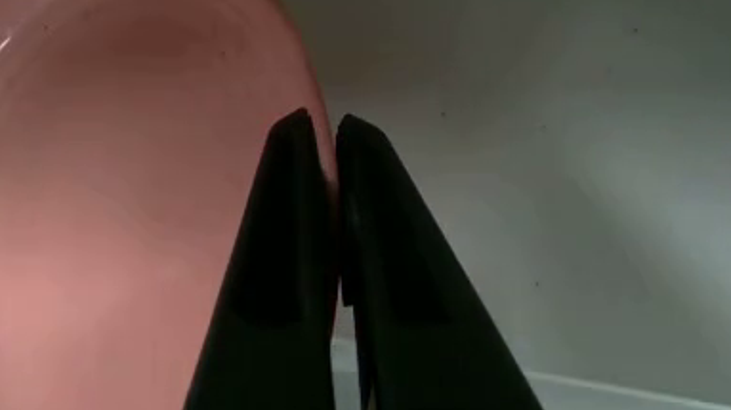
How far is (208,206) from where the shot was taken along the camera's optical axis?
0.15 meters

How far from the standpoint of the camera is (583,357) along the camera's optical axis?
15.5cm

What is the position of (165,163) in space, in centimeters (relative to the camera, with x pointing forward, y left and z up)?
(15.5, 5.1, 1.0)

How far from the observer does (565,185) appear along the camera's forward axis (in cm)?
16.4

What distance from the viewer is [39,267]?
0.17m

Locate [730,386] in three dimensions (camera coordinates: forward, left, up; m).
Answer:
(0.146, -0.076, -0.038)

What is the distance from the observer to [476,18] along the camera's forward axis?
0.18m

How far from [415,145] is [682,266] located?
0.226 feet

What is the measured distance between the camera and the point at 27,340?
162 mm

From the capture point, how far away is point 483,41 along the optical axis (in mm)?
179

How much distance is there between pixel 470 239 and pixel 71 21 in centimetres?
11.9

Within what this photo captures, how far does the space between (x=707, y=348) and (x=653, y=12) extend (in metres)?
0.08

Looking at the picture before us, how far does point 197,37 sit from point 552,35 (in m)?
0.10

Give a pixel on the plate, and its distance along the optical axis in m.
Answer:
[75, 189], 0.164 m

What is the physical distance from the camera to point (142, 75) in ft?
0.51
